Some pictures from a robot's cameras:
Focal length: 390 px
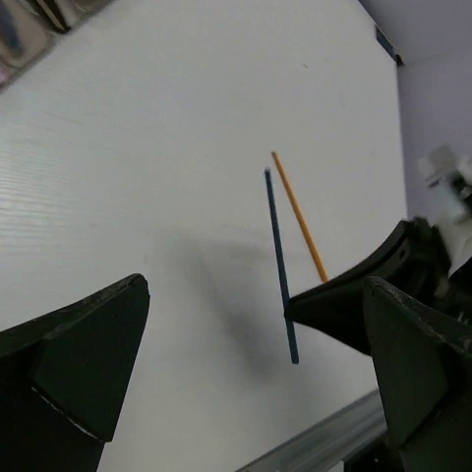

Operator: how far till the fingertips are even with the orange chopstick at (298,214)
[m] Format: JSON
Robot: {"estimate_m": 0.254}
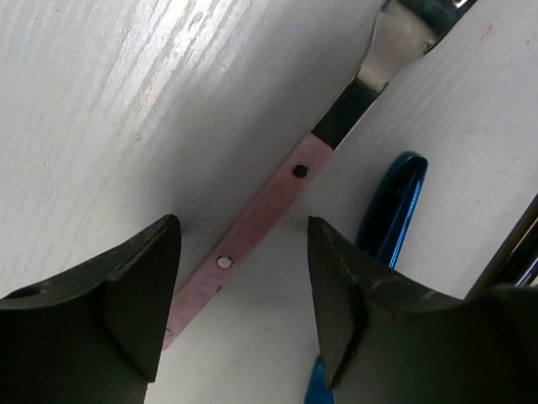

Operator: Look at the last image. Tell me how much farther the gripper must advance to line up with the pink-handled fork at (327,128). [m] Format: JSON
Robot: {"estimate_m": 0.016}
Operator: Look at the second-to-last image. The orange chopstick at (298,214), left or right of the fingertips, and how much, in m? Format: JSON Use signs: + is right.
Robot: {"right_m": 0.042}
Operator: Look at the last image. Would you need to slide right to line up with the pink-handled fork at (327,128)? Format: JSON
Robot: {"estimate": true}
